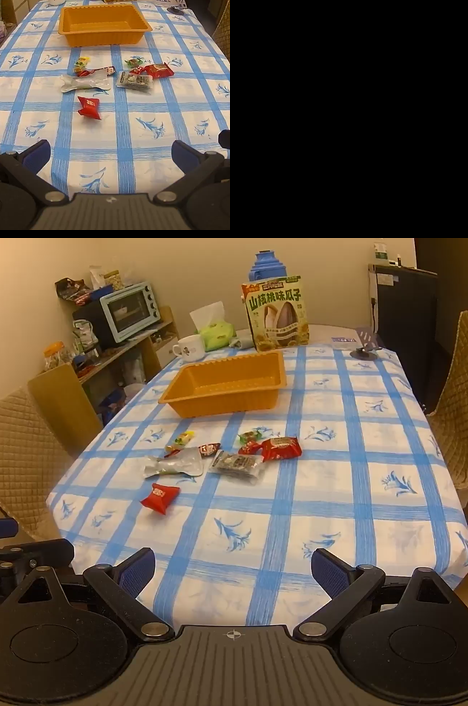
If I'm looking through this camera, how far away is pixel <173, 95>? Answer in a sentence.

The camera depth at pixel <173, 95> is 451 mm.

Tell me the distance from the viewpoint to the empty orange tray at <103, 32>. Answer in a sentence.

Looking through the camera, the empty orange tray at <103, 32> is about 495 mm away.

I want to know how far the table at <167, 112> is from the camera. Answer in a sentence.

The range from the camera to the table at <167, 112> is 418 mm.

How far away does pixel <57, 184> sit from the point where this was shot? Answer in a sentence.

The z-distance from the camera to pixel <57, 184> is 307 mm.

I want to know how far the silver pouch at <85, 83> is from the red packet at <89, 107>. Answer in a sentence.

The vector from the silver pouch at <85, 83> to the red packet at <89, 107> has a length of 83 mm.

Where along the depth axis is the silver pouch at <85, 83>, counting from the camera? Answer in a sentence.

Looking through the camera, the silver pouch at <85, 83> is about 430 mm away.

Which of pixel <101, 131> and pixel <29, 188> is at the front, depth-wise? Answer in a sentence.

For pixel <101, 131> versus pixel <29, 188>, closer to the camera is pixel <29, 188>.

